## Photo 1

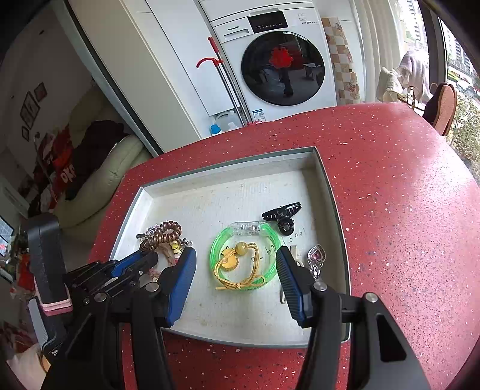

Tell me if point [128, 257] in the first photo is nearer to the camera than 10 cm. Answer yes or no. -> no
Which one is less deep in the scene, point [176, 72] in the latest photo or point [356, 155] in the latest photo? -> point [356, 155] in the latest photo
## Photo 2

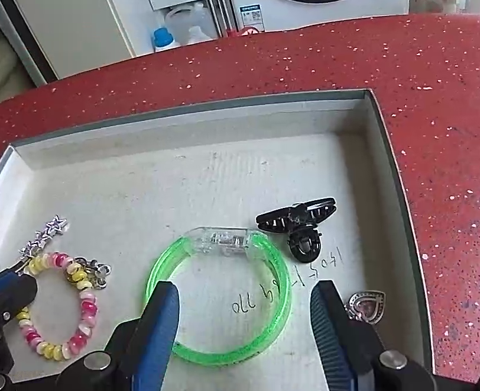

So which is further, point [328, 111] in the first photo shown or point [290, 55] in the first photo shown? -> point [290, 55] in the first photo shown
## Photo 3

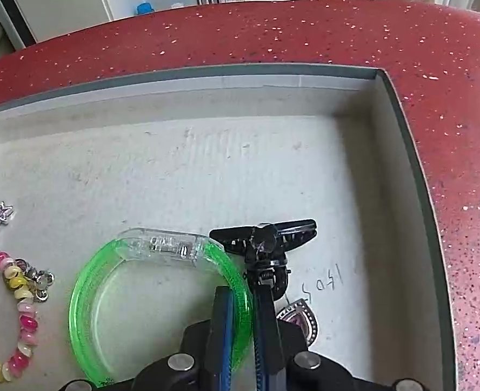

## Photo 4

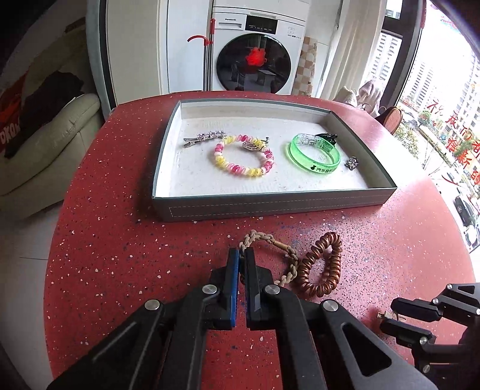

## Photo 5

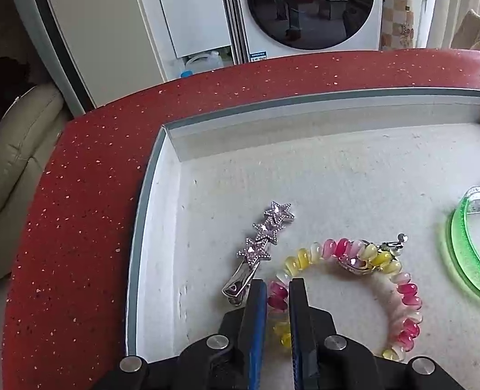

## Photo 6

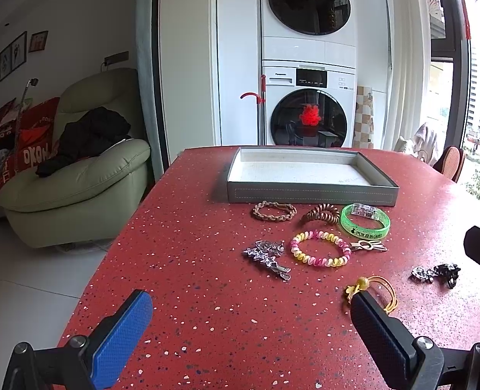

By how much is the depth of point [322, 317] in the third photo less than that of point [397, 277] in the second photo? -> 3.8 cm
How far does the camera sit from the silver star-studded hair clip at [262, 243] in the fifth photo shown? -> 14.8 cm
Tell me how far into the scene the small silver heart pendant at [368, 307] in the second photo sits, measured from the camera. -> 16.3 cm
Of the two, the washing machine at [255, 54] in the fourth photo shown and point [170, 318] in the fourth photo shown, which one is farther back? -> the washing machine at [255, 54] in the fourth photo shown
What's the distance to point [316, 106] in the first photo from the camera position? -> 98.8 cm
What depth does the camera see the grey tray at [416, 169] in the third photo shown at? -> 12.1 cm
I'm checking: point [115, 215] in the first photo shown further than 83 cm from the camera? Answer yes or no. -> no
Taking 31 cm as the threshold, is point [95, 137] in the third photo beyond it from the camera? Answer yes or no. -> no
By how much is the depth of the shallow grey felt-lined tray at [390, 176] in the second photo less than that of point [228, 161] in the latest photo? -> 39.5 cm
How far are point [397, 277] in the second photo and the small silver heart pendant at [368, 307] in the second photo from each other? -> 2.0 cm
